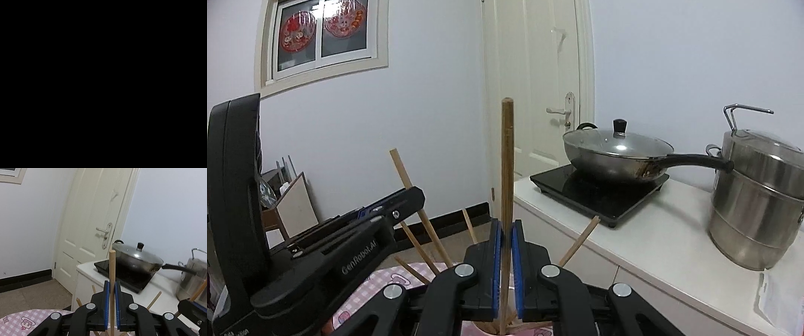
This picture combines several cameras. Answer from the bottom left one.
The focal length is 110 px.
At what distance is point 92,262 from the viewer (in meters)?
0.695

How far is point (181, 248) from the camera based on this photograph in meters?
0.691

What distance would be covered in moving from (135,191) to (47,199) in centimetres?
107.7

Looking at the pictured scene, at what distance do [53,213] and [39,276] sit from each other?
3.066 ft

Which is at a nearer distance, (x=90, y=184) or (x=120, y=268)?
(x=120, y=268)

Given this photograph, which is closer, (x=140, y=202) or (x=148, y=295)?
(x=148, y=295)

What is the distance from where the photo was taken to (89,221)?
1.169 metres

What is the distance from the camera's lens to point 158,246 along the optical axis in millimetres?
795

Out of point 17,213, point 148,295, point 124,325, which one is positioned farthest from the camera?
point 17,213

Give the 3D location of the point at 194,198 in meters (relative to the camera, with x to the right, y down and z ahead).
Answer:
(0.671, -0.412, 0.583)

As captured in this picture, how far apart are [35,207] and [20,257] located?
66.7 centimetres

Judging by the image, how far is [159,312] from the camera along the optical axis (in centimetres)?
37.0

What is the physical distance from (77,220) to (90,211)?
210mm

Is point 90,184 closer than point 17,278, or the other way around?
point 90,184

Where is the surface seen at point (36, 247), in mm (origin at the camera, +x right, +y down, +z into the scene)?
(-915, -64, 1382)

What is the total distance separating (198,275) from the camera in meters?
0.394

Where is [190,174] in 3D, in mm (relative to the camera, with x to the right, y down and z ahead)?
(678, -646, 559)

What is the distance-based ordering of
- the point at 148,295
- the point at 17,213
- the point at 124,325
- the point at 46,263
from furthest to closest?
the point at 46,263
the point at 17,213
the point at 148,295
the point at 124,325

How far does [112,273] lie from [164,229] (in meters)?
0.809

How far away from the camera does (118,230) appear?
3.213 ft

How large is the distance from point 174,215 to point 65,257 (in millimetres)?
1314

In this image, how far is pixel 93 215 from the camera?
1134 millimetres

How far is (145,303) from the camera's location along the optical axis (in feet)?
1.365
